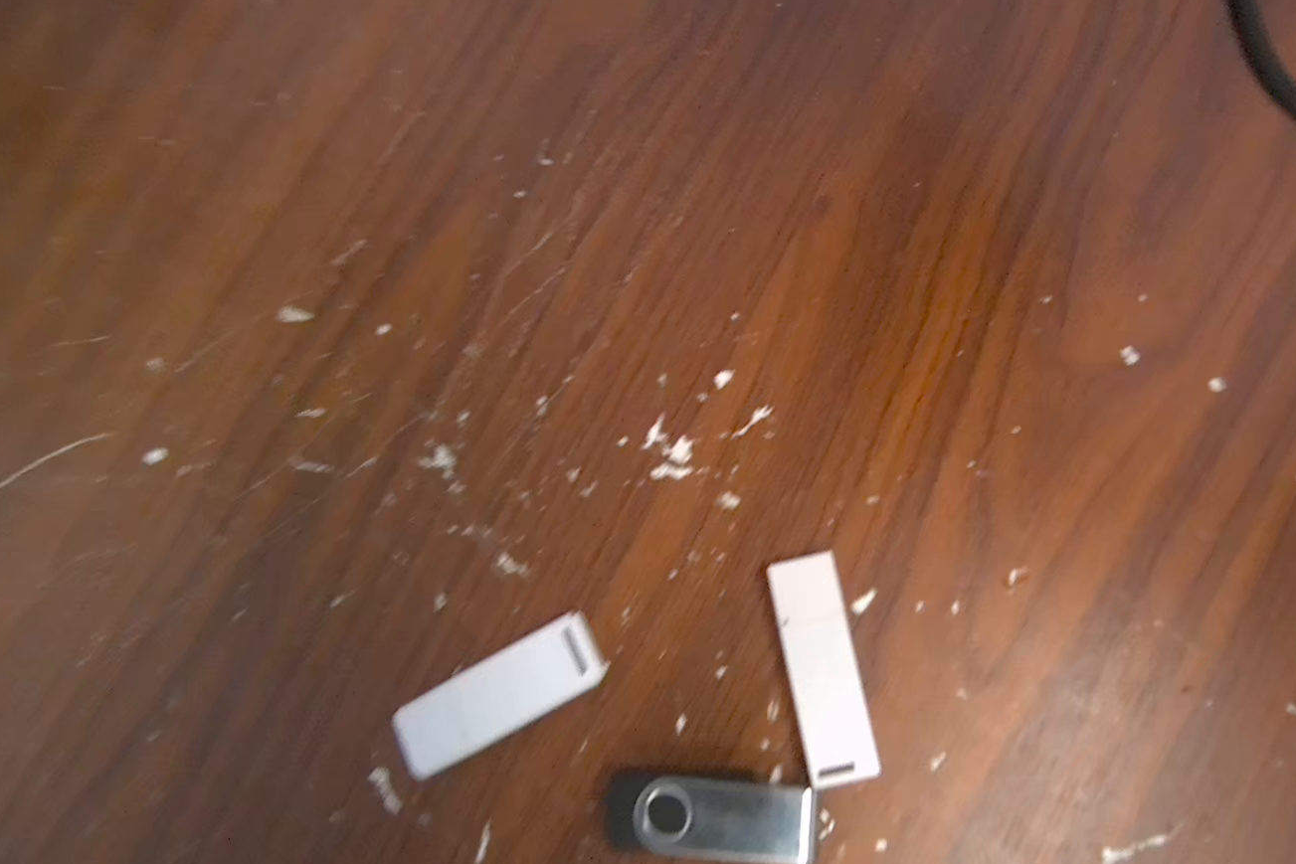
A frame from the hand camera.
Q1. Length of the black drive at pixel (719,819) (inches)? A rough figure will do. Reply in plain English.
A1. Maybe 2 inches.

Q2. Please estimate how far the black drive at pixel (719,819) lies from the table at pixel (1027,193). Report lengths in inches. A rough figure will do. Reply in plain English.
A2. I get 8 inches.

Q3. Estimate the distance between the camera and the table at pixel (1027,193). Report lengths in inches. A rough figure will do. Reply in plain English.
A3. Roughly 8 inches from the viewpoint.

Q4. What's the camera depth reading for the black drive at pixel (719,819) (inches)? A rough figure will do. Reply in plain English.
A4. That's 7 inches.

